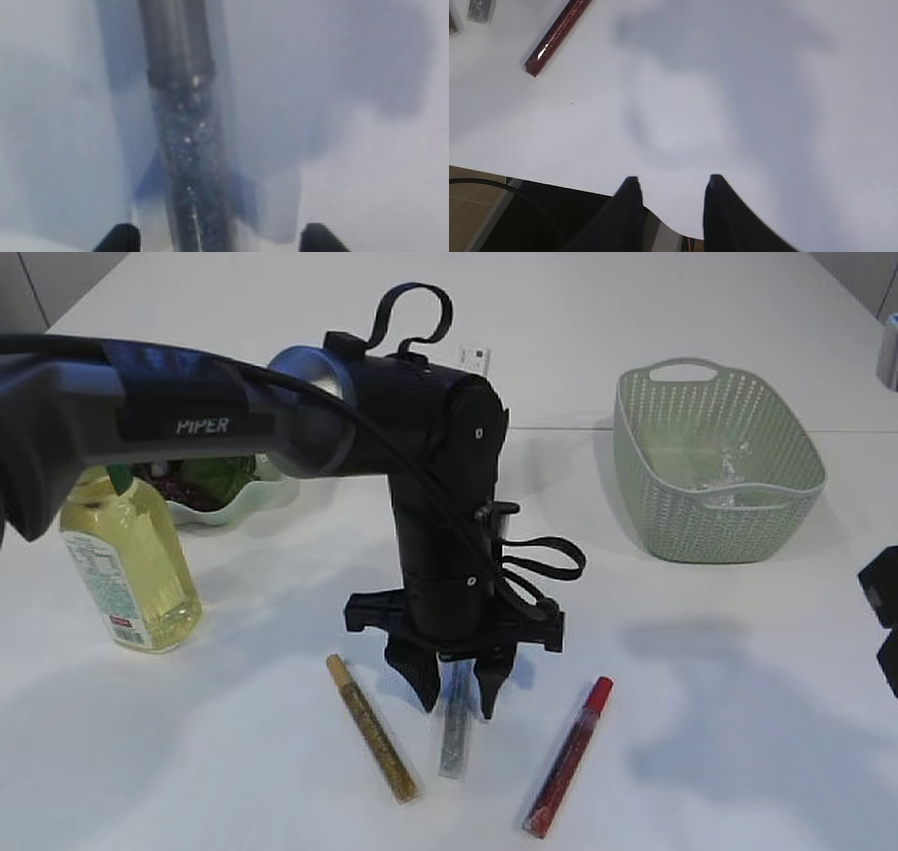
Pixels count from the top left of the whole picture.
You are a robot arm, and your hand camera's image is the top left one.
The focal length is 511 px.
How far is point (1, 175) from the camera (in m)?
0.116
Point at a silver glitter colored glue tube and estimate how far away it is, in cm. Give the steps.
Pixel: (180, 111)
Endpoints: (161, 153), (222, 144)
Apparent span = sqrt((222 - 161)**2 + (153 - 144)**2) = 62 px
Actual span ~ 1.3 cm
Depth = focal length * actual span / apparent span = 511 * 1.3 / 62 = 10.7 cm
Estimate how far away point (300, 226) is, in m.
0.131
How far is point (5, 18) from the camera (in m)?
0.101
